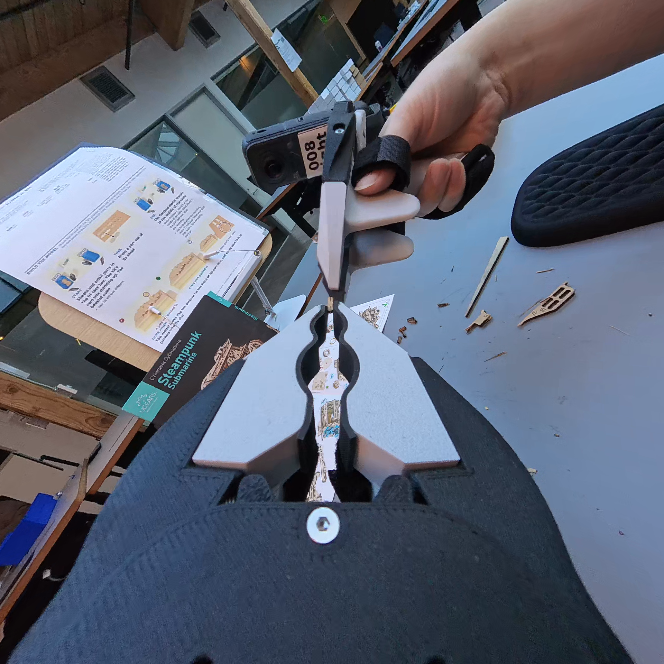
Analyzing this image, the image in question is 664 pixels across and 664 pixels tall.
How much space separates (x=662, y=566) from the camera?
125 millimetres

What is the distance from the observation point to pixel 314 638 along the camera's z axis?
39 mm

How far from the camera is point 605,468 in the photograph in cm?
15.4

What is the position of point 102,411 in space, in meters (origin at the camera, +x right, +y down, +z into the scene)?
(-1.815, 0.627, 2.201)

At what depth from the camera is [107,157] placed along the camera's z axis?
0.502 m

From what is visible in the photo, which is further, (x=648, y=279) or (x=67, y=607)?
(x=648, y=279)

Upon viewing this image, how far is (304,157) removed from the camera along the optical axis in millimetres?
244

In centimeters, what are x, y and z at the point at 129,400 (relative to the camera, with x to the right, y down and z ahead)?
(-26.2, 9.0, 36.1)

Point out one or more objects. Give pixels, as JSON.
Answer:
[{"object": "tiny peg", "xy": [329, 301]}]

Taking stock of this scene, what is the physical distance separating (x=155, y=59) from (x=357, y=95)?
332.9cm

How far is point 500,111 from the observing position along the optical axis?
0.193 metres

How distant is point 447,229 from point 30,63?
525.5 centimetres

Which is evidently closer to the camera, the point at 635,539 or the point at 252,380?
the point at 252,380

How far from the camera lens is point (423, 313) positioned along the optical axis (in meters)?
0.325

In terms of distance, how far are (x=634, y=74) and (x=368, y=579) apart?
0.523 meters

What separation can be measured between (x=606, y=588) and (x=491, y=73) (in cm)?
30.1

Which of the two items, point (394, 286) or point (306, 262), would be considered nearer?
point (394, 286)

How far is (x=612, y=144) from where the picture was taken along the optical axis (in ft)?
0.817
